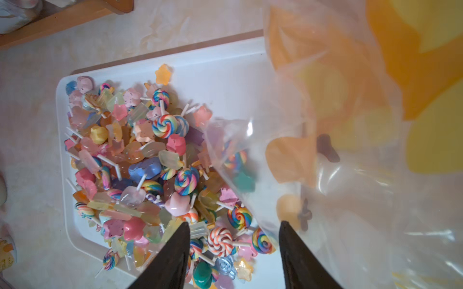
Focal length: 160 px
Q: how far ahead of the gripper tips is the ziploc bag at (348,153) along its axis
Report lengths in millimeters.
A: 49 mm.
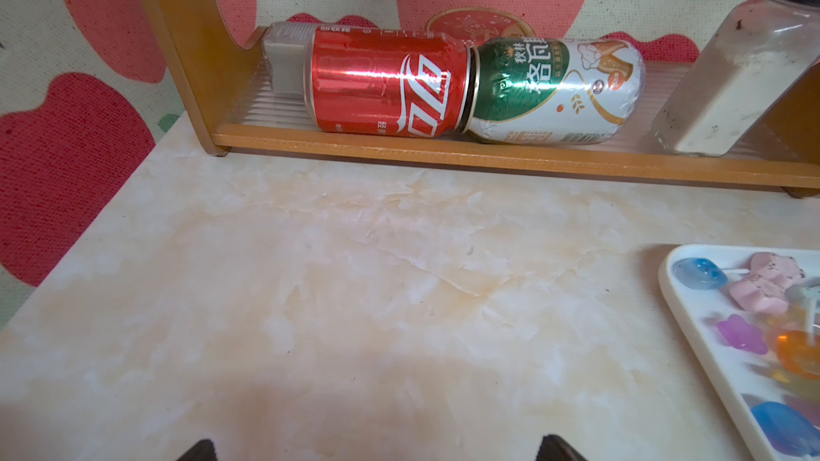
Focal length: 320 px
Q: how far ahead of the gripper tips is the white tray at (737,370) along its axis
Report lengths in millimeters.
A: 65 mm.
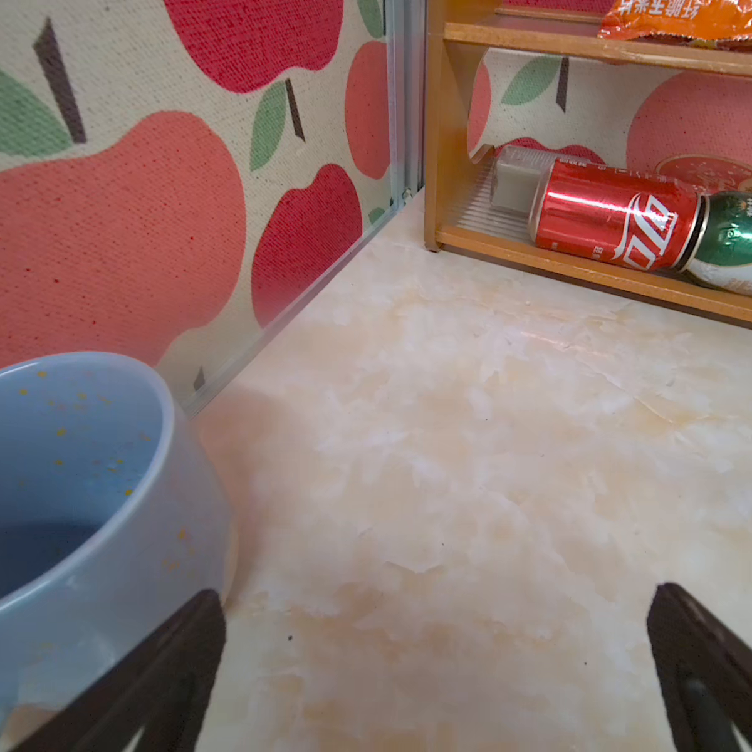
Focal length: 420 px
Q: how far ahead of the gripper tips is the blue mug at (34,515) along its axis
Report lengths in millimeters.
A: 64 mm.
